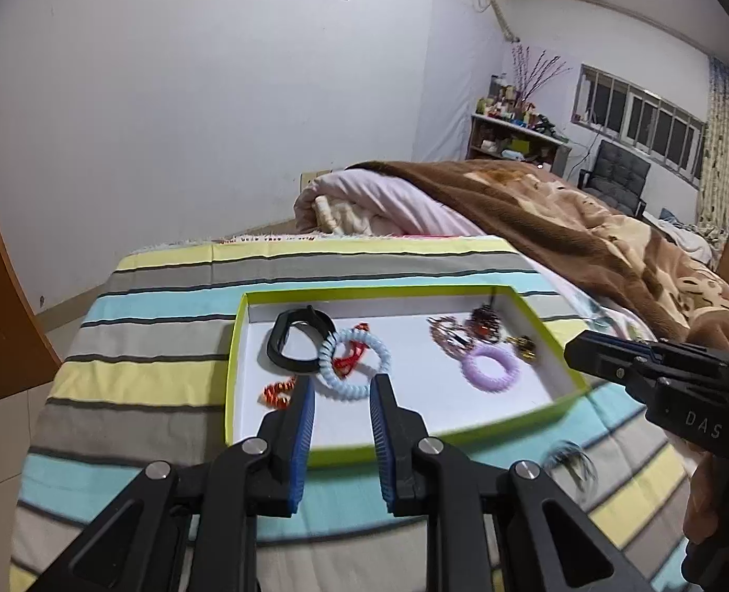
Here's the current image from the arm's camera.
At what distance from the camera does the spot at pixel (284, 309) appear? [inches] Roughly 11.0 in from the viewpoint.
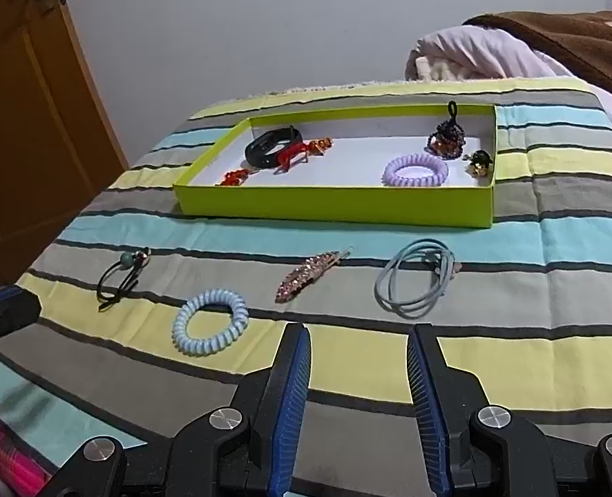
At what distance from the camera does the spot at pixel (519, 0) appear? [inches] Roughly 49.9 in from the viewpoint.
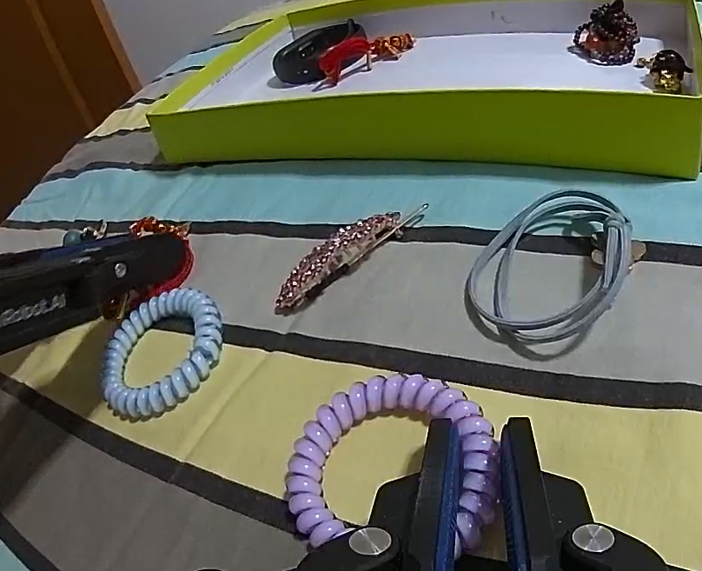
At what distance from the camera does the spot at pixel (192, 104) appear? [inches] Roughly 12.0 in from the viewpoint.
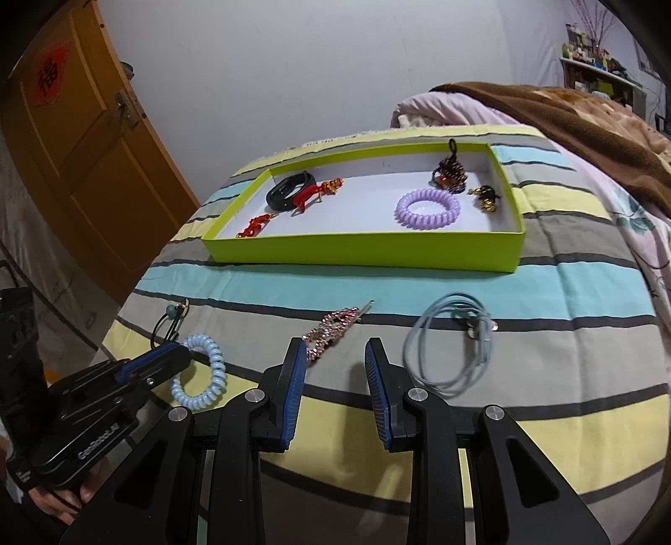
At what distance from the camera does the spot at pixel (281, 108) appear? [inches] Roughly 40.2 in from the viewpoint.
